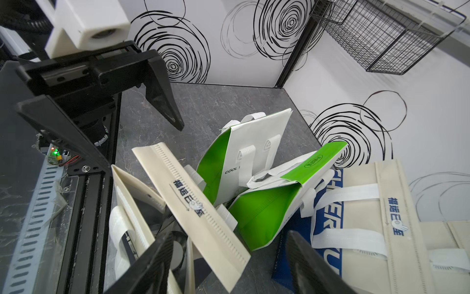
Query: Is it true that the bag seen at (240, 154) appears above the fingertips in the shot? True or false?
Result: true
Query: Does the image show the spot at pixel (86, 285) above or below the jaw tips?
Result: below
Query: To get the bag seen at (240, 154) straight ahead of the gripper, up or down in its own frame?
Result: down
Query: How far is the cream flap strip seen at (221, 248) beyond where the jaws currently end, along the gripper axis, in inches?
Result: 0.6
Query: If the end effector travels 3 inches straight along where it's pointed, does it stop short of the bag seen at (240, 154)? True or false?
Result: true
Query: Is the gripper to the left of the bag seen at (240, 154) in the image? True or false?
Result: true
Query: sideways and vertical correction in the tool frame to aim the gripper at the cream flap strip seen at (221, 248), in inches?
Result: 0.3 to the left, 1.1 down
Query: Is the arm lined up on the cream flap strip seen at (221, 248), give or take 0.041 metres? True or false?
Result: true
